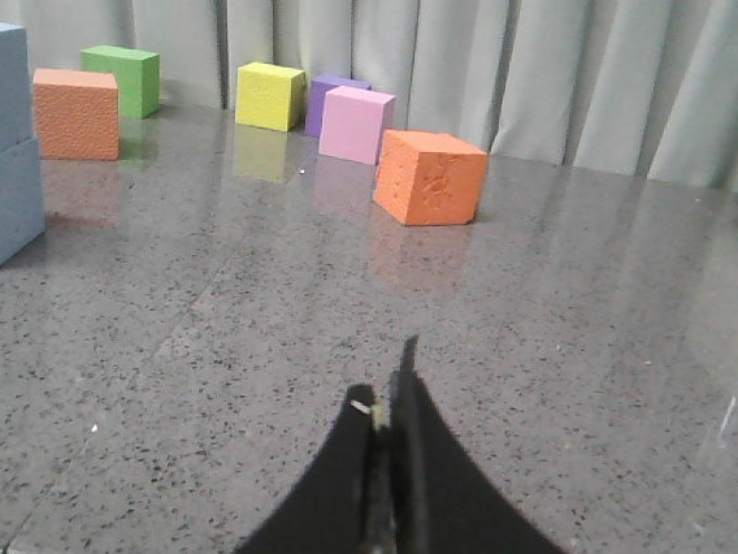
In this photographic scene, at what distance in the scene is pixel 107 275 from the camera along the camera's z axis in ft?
1.170

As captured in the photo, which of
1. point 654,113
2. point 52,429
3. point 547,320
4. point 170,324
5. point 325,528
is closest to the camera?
point 325,528

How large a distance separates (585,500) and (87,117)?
1.479ft

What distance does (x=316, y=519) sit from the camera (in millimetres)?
74

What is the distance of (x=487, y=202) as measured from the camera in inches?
22.90

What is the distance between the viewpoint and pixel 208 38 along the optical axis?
2.378 feet

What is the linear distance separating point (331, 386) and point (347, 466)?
20.8cm

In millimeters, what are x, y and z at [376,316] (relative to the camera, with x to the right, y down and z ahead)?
(4, 22, 356)

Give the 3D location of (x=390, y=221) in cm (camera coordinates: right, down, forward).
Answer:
(1.7, -4.3, 49.9)

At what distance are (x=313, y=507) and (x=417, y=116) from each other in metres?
0.702

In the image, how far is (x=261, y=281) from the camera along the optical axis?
0.376 metres

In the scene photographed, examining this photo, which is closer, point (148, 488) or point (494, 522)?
point (494, 522)

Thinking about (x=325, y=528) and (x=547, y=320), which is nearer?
(x=325, y=528)

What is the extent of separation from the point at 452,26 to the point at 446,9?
0.78 inches

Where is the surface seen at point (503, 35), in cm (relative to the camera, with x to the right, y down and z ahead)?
(14.9, -26.6, 70.1)

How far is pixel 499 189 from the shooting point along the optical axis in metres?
0.626

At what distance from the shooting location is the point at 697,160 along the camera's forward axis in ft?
2.440

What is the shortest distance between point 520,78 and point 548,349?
454 millimetres

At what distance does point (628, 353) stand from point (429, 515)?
31.8cm

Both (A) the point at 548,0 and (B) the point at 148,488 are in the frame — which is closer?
(B) the point at 148,488

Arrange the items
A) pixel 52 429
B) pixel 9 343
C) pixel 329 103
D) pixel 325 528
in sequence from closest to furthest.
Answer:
1. pixel 325 528
2. pixel 52 429
3. pixel 9 343
4. pixel 329 103

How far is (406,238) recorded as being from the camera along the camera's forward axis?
1.547 feet

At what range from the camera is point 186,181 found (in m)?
0.516
